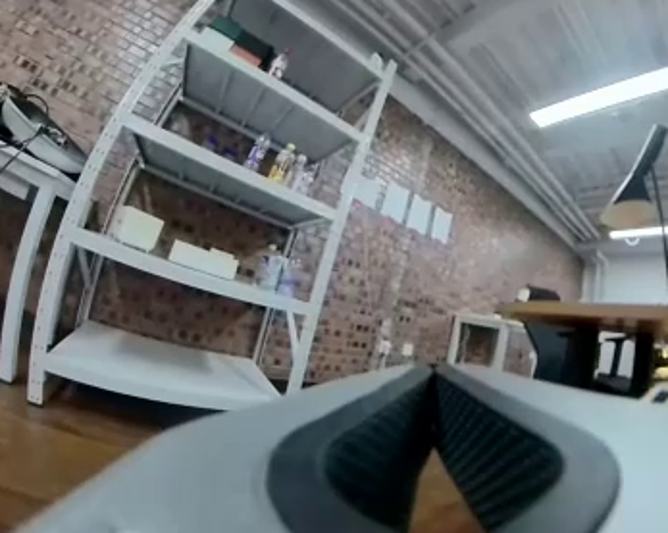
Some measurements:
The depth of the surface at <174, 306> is 147 centimeters.
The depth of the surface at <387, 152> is 205 centimeters.
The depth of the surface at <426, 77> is 193 centimeters.
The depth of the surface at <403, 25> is 172 centimeters.
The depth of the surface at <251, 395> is 113 centimeters.
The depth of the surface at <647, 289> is 296 centimeters.
